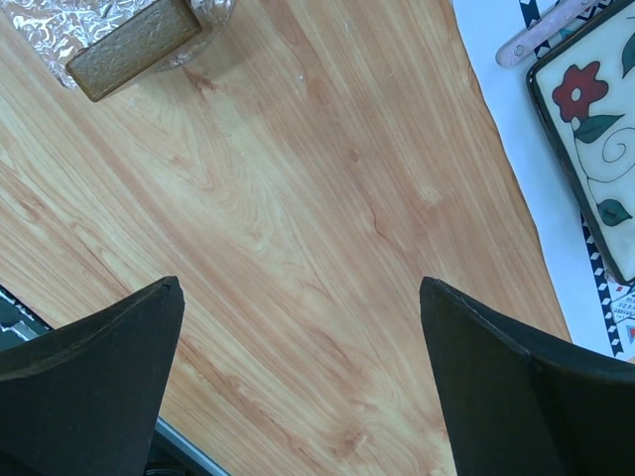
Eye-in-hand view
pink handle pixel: x=545, y=30
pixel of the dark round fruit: dark round fruit not visible
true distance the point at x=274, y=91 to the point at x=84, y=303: 8 inches
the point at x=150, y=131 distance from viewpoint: 11 inches
